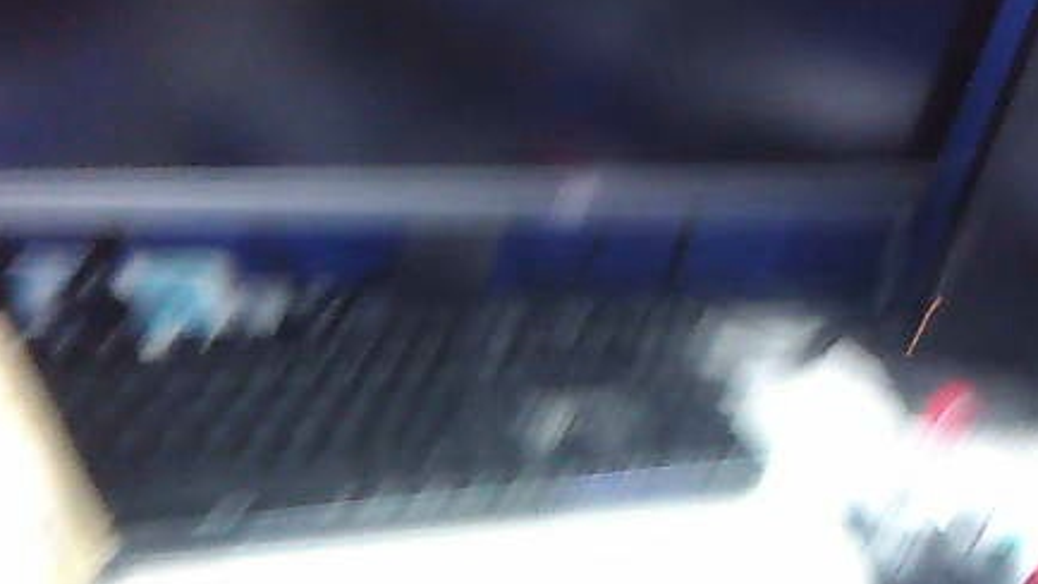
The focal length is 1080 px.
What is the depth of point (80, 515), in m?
0.446
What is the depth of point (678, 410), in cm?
61.5
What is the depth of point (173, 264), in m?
0.632
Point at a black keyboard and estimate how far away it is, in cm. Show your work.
Pixel: (388, 410)
Opposite edges: (71, 432), (697, 370)
Apparent span = sqrt((697 - 71)^2 + (432 - 370)^2) = 629 px
True span: about 33.5 cm
Distance from the camera = focal length * true span / apparent span = 1080 * 33.5 / 629 = 57.5 cm
